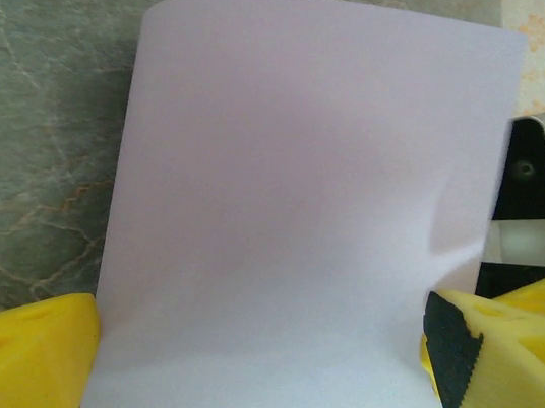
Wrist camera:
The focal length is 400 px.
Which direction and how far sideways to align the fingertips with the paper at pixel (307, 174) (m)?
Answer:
Right: 0.010 m
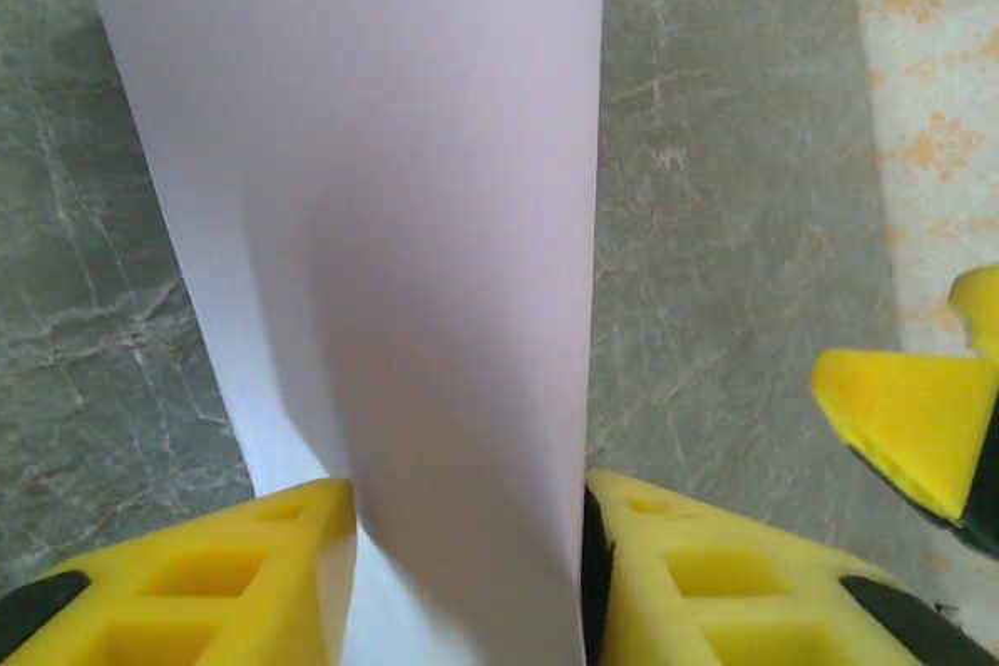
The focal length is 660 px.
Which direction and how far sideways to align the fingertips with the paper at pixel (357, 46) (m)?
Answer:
Left: 0.013 m
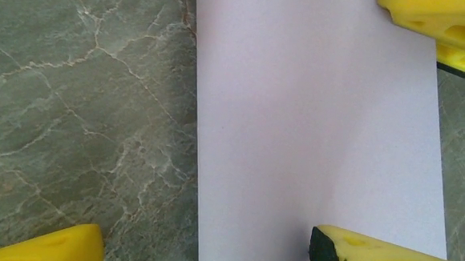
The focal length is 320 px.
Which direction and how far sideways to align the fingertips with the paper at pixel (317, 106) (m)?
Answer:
Right: 0.040 m
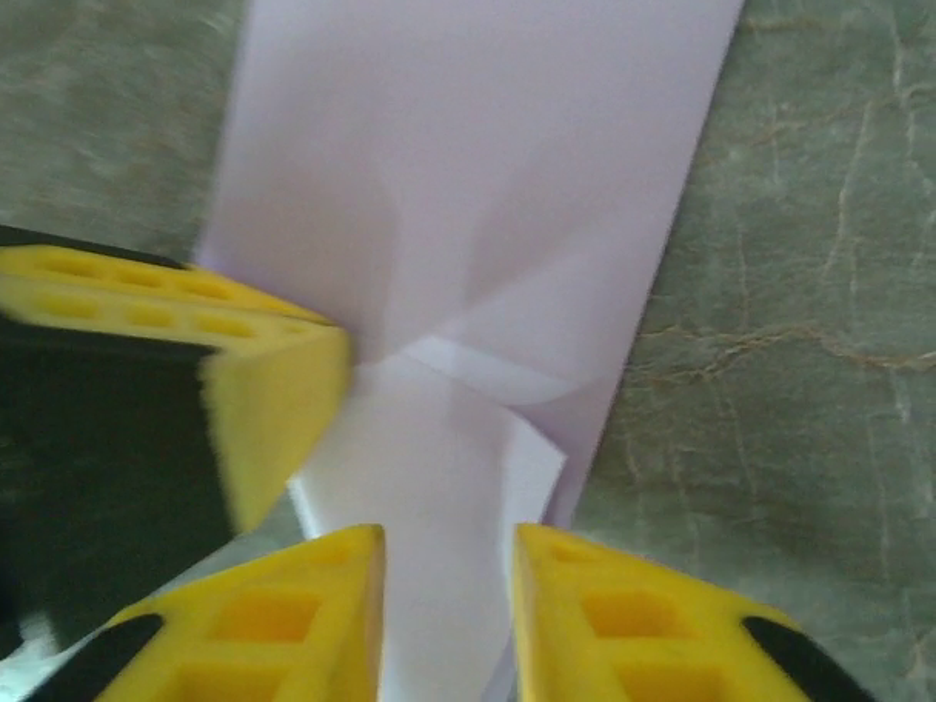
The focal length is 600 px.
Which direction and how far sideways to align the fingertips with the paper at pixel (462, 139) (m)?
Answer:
Right: 0.002 m
